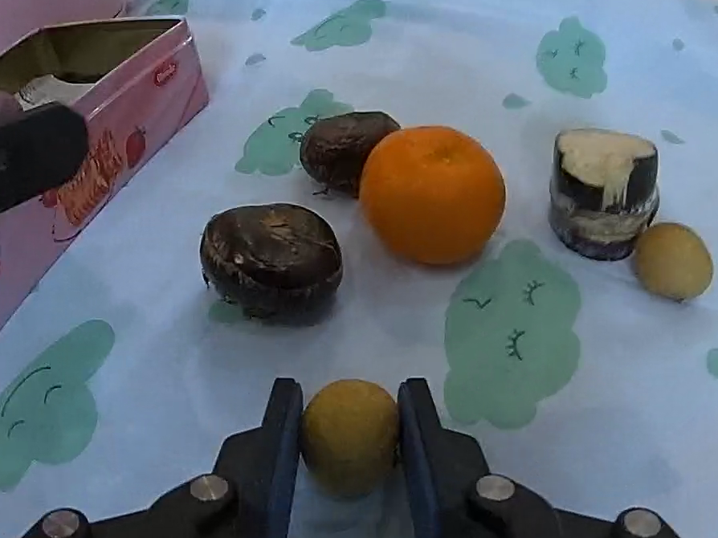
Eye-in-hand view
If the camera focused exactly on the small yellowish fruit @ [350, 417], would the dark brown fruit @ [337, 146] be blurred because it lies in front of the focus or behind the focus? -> behind the focus
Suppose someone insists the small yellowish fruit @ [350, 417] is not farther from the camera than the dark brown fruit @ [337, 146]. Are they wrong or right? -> right
